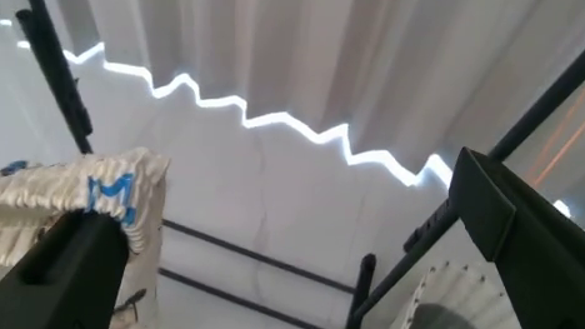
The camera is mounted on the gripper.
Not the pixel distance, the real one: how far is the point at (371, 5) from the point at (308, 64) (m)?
~0.27 meters
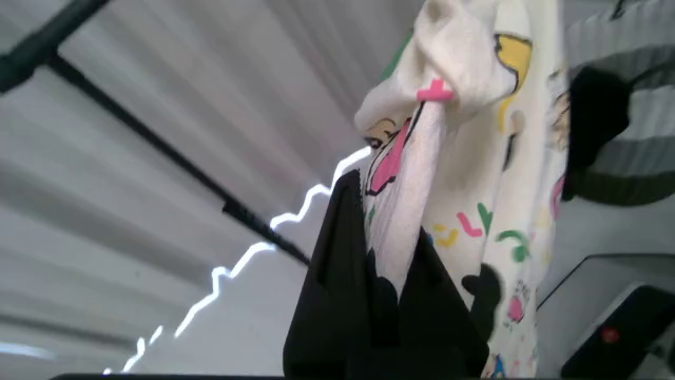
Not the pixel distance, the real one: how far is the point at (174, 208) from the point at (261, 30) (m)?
~0.68 meters
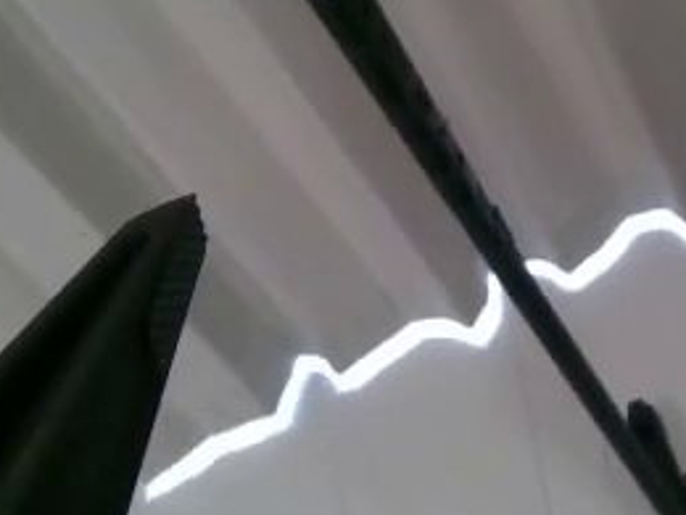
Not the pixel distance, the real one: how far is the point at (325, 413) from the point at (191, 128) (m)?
~0.45 meters
